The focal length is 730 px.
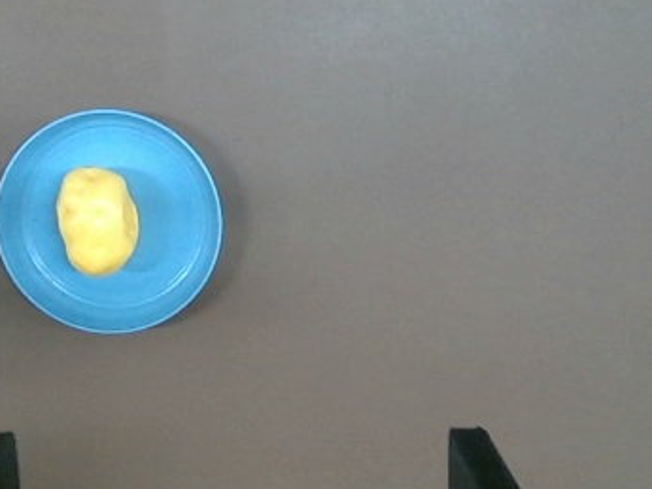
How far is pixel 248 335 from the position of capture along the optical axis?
678mm

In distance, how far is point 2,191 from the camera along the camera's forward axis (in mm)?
619

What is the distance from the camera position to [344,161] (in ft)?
2.128

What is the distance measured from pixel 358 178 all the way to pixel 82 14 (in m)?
0.281

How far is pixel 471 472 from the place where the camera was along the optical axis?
0.135 m

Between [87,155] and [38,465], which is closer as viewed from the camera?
[87,155]

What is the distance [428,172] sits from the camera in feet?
2.149

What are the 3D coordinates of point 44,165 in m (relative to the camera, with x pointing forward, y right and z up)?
(0.626, -0.248, 0.070)

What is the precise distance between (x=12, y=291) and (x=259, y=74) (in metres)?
0.300

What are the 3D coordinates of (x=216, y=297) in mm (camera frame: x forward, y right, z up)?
(668, -100, -47)

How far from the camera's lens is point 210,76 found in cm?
62.5

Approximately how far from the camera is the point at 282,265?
0.665 meters

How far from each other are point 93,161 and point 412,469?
41.1 cm

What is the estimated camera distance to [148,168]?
2.083ft

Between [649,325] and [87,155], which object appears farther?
[649,325]

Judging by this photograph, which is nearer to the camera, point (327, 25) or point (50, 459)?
point (327, 25)

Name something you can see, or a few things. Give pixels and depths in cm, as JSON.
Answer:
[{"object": "plate", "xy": [174, 267], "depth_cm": 65.2}]

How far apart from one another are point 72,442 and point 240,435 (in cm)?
15.8
